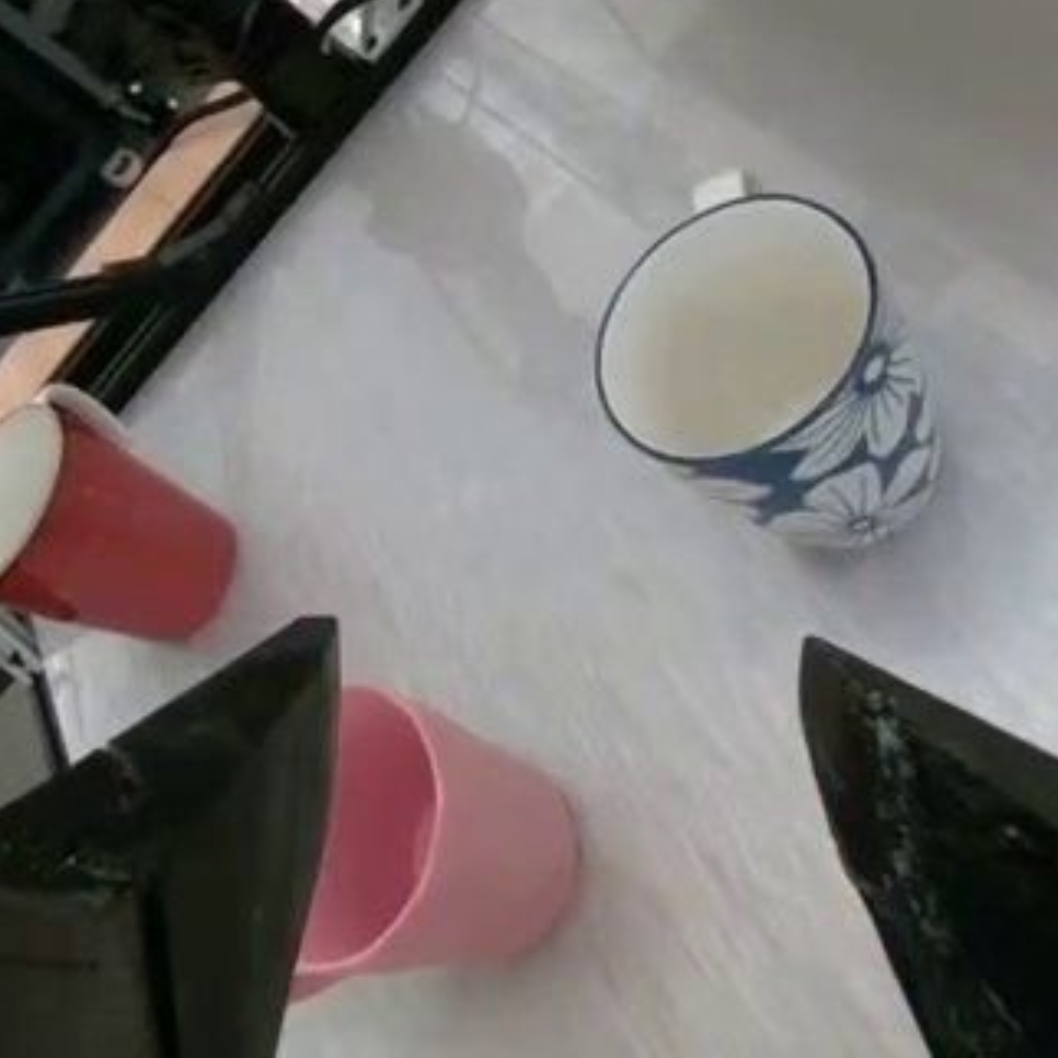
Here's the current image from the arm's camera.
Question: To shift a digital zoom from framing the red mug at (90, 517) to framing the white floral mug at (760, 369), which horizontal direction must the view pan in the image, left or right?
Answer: Right

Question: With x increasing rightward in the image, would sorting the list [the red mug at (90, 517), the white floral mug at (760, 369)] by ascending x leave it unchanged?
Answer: Yes

